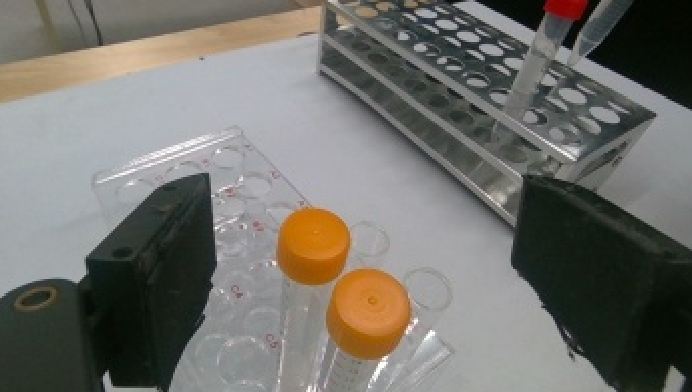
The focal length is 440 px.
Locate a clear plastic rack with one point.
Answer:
[196, 169]

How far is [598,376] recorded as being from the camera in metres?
0.238

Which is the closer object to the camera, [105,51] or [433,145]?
[433,145]

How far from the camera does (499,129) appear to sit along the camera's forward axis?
29.4cm

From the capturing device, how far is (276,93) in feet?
1.271

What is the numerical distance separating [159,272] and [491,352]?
215mm

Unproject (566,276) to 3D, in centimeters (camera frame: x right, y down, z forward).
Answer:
(4.3, 1.6, 8.9)

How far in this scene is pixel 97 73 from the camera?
1.342 ft

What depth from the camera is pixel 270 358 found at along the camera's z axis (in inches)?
5.85

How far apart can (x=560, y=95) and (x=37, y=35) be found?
2127mm

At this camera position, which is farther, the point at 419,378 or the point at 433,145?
the point at 433,145

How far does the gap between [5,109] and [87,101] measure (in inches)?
2.34

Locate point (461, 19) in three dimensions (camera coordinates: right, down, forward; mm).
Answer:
(97, -149, 372)

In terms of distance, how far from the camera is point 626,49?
100.0 centimetres

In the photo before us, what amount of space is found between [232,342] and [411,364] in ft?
0.205

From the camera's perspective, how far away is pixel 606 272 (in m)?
0.078

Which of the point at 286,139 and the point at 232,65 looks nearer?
the point at 286,139

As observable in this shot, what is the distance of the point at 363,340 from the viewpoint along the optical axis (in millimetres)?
106
